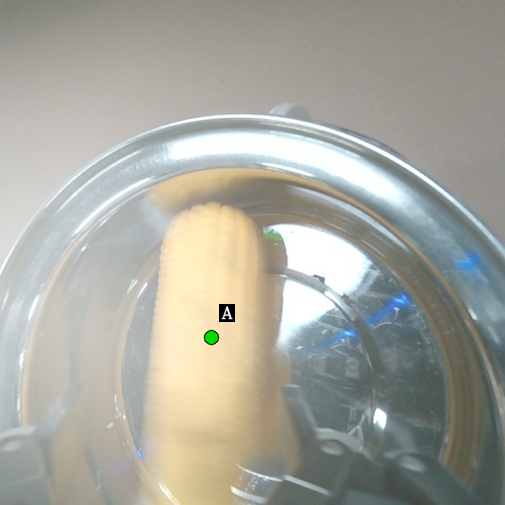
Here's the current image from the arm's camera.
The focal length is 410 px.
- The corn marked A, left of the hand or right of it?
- Right.
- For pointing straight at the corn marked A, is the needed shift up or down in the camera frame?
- Up.
